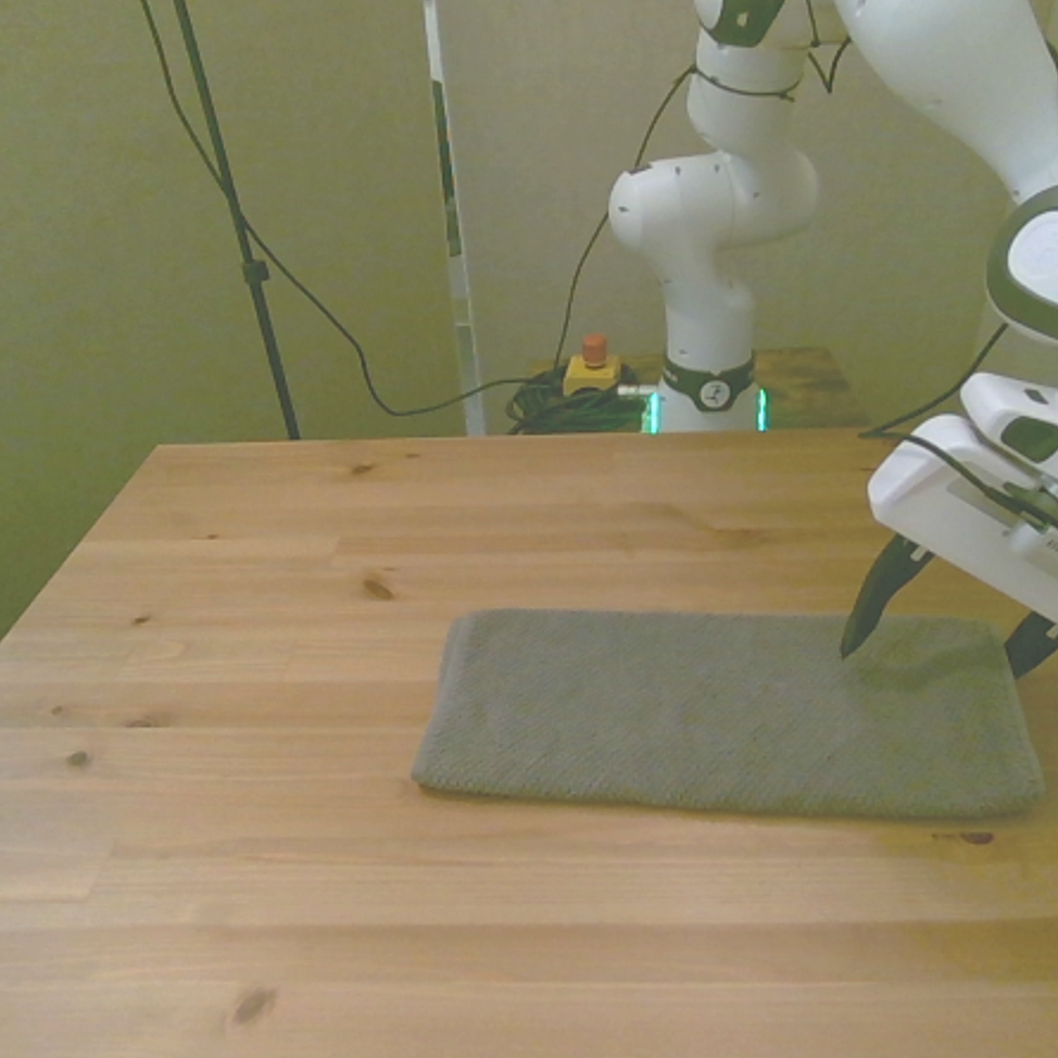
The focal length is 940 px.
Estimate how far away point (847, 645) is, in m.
0.627
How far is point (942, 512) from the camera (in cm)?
56.8
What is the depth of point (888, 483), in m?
0.566
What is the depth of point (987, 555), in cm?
57.6
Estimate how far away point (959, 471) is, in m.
0.558
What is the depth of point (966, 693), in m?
0.631
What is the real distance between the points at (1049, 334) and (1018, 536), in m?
0.120
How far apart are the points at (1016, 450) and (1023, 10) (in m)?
0.313
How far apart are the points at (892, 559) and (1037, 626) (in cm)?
10.2
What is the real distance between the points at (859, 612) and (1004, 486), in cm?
12.4
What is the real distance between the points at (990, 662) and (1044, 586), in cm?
7.2
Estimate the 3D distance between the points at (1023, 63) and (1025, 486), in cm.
30.5
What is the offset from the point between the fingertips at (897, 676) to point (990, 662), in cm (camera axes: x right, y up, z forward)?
5.5, 1.3, -2.0
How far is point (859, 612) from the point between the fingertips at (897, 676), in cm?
6.0
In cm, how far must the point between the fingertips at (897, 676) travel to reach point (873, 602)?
7.0
